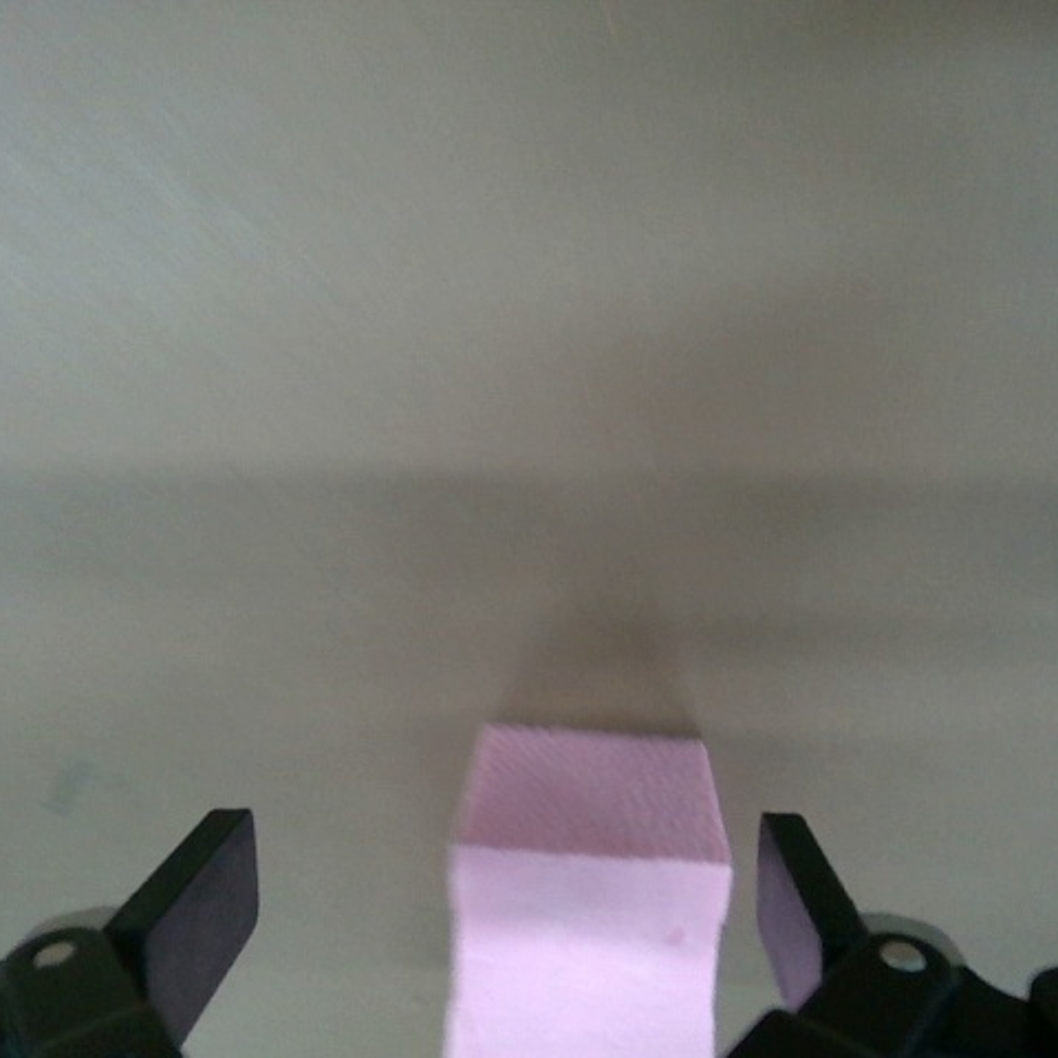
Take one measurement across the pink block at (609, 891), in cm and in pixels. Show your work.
Real size ≈ 5.9 cm
Edge pixels: (450, 888), (730, 894)
Apparent size = √((730 − 450)² + (894 − 888)²) = 280 px
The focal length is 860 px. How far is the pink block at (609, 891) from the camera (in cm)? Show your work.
Distance = focal length × real size ÷ apparent size = 860 × 5.9 ÷ 280 = 18.1 cm
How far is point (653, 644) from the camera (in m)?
0.225
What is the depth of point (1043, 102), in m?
0.193
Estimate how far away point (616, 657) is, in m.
0.226
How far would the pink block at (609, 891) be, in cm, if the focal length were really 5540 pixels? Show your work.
Distance = focal length × real size ÷ apparent size = 5540 × 5.9 ÷ 280 = 116.7 cm
